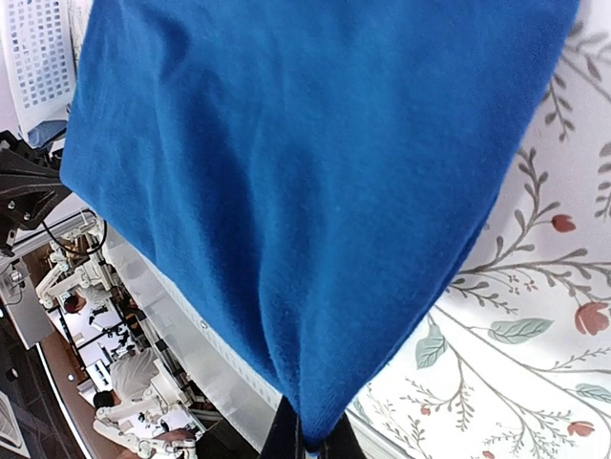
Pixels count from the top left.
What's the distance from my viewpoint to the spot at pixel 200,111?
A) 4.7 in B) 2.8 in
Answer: A)
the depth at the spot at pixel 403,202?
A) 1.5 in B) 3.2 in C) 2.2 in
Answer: B)
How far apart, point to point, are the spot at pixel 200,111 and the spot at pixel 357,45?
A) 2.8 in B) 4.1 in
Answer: A)
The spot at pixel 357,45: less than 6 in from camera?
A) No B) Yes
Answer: B)
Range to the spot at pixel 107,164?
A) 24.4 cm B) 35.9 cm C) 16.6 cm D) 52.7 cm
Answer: C)
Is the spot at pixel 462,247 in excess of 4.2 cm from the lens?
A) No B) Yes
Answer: B)
